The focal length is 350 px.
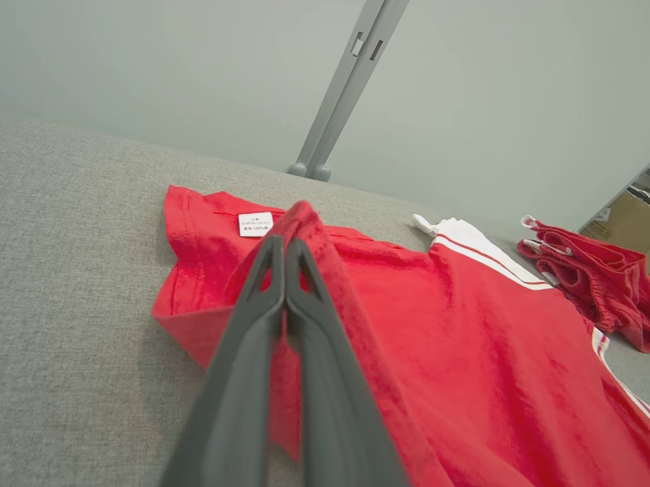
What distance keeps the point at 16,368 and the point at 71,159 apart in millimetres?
175

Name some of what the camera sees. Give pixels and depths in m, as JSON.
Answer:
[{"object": "pale wall", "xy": [31, 50], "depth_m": 0.395}]

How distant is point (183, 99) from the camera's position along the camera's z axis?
1.705 ft

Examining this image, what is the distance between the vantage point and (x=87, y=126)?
49.0cm

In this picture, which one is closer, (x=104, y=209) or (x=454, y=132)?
(x=104, y=209)

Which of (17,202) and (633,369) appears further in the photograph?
(633,369)

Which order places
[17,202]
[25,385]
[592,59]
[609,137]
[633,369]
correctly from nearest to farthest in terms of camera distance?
1. [25,385]
2. [17,202]
3. [633,369]
4. [592,59]
5. [609,137]

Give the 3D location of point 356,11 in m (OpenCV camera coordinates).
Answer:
(0.049, -0.355, 0.522)

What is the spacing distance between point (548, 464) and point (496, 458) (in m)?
0.04

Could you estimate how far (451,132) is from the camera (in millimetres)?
738

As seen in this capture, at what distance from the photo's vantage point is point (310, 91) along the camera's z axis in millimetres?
586

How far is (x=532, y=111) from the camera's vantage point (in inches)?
30.00

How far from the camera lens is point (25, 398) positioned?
0.12 metres

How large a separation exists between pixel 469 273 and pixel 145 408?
0.28 m

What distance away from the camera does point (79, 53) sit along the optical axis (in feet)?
1.39

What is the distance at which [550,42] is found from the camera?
665 millimetres

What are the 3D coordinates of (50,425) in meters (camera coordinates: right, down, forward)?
(-0.108, 0.073, 0.123)

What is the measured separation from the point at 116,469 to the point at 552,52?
87.6cm
